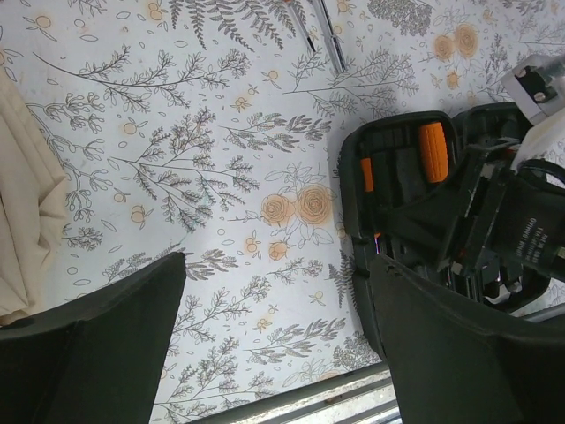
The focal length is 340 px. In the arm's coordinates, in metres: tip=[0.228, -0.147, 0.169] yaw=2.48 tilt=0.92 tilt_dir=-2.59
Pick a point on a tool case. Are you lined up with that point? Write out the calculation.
Tool case: pixel (389, 140)
Spot straight below the gripper: (201, 233)
Gap right in the image ≈ 0.177 m
Gap up in the image ≈ 0.087 m
Image right, in the arm's axes = (cos(yaw), sin(yaw)) = (cos(2.48), sin(2.48)) = (-0.789, 0.614)
Image up, in the arm's axes = (-sin(yaw), cos(yaw)) = (-0.614, -0.789)
Move = gap right × image right + gap up × image up = 0.177 × (-0.789, 0.614) + 0.087 × (-0.614, -0.789) = (-0.193, 0.040) m
New position = tip + move = (0.228, -0.147) + (-0.193, 0.040) = (0.035, -0.107) m
Length of the move = √((-0.193)² + 0.040²) = 0.197 m
Lined up (within 0.02 m)? 0.197 ≥ 0.02, so no
